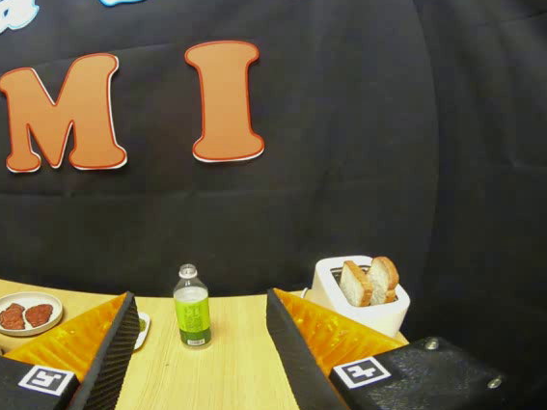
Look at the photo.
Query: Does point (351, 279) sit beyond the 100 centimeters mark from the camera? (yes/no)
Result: No
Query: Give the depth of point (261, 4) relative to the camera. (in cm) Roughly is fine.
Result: The camera is 62 centimeters from point (261, 4).
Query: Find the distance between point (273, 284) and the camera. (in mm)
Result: 830 millimeters, roughly.
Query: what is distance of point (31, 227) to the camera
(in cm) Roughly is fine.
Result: 68 centimeters or so.
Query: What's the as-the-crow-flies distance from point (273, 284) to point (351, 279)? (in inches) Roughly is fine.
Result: The distance is about 15 inches.
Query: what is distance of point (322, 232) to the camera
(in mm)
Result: Approximately 807 millimeters.
